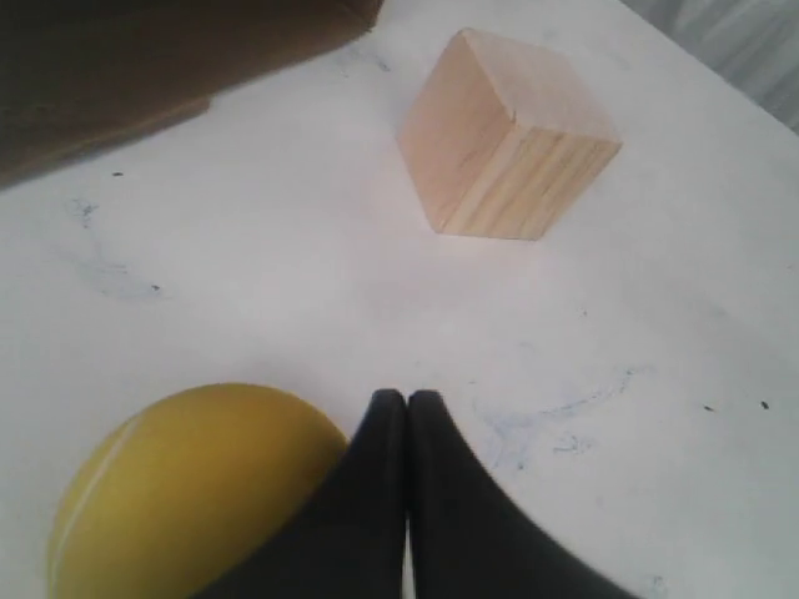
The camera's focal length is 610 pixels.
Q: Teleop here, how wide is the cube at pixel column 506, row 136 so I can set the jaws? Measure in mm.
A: I'd estimate 89 mm.
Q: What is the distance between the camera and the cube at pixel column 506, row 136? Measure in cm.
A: Around 21.8 cm.
